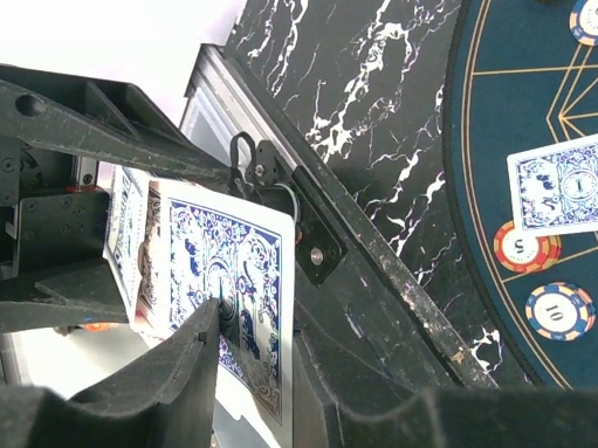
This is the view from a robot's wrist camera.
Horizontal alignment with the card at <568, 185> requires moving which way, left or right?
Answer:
right
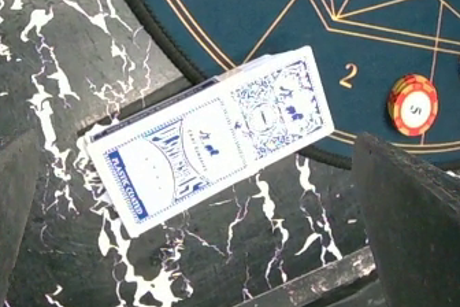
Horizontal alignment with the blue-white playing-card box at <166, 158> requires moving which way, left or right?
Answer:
left
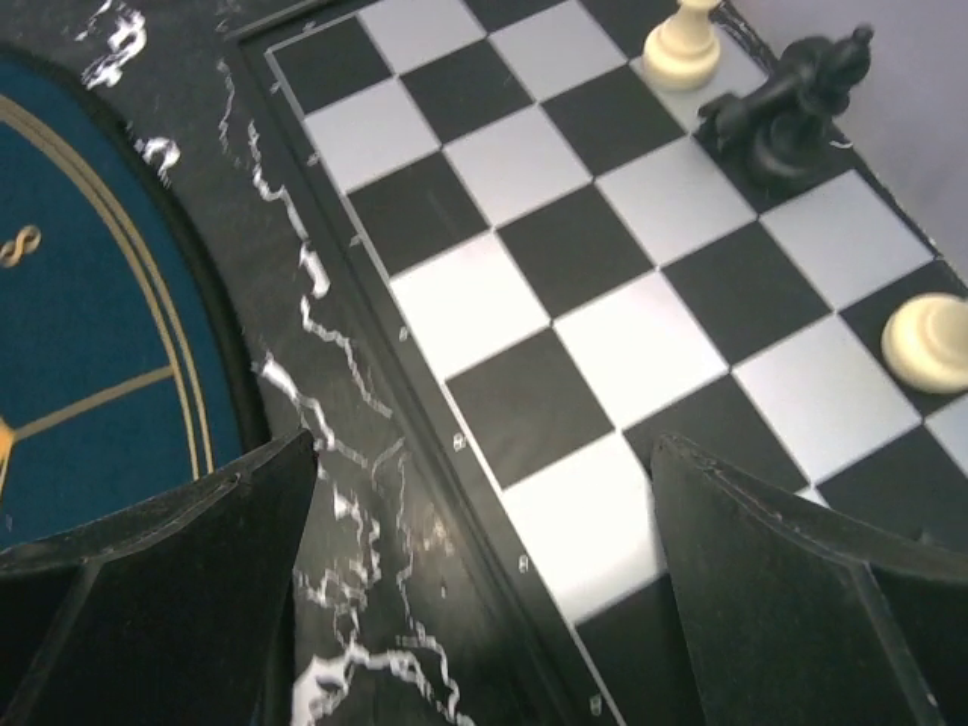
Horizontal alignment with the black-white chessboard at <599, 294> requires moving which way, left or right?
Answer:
right
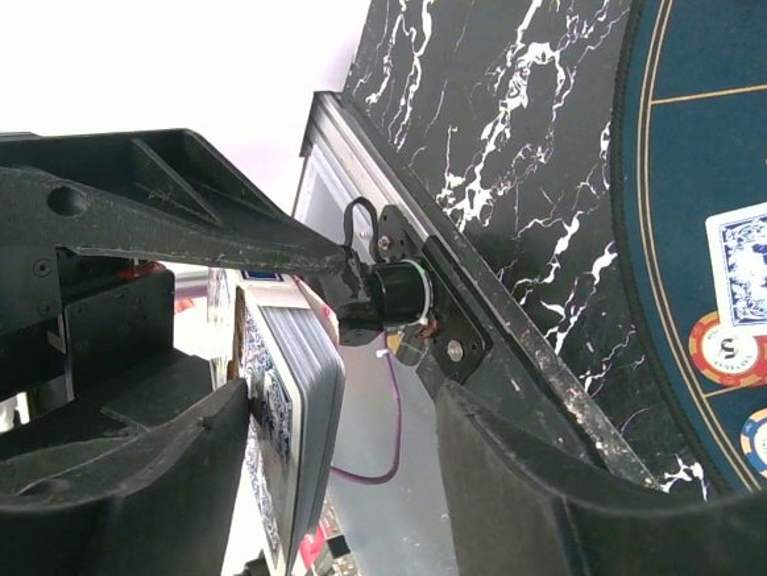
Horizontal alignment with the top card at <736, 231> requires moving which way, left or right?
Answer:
right
